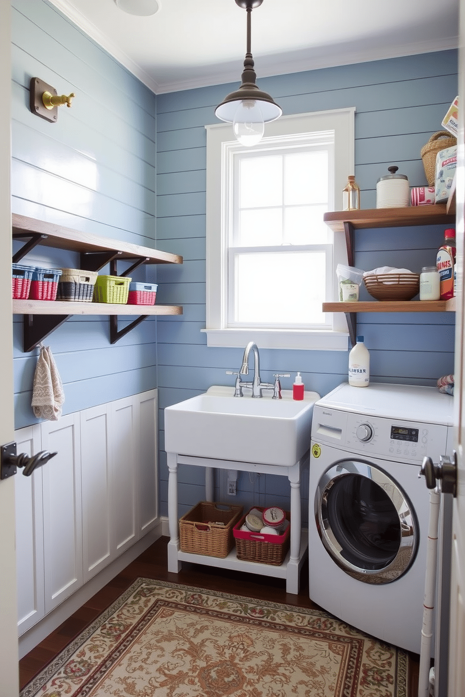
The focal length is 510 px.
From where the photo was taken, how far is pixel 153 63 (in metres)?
2.71

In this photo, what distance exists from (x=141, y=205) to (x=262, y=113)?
1.23m

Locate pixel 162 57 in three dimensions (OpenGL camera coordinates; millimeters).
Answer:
(-362, 1514, -2641)

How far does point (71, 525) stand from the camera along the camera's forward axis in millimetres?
2270

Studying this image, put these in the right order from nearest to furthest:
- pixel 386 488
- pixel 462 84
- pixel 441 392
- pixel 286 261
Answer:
1. pixel 462 84
2. pixel 386 488
3. pixel 441 392
4. pixel 286 261

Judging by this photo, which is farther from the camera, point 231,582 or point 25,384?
point 231,582

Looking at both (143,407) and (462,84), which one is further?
(143,407)

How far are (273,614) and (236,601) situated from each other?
0.63 feet

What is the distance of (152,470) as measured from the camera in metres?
3.02

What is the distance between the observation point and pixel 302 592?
8.06ft

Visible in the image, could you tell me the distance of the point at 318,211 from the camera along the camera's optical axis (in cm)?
281

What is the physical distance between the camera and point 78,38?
228cm

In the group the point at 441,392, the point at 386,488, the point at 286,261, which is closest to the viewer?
the point at 386,488

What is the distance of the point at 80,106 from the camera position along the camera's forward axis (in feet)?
7.52

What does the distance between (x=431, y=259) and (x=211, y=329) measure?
1.23 metres

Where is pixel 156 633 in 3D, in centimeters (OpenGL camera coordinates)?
(-32, -120, -212)

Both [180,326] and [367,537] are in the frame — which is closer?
[367,537]

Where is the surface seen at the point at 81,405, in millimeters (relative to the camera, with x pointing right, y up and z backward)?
(-694, -262, -2338)

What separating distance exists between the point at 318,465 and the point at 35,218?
155cm

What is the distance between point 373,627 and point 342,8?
8.60ft

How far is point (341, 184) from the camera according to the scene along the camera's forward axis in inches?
104

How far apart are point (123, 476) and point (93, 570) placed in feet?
1.57

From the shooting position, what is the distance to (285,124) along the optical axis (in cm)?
274
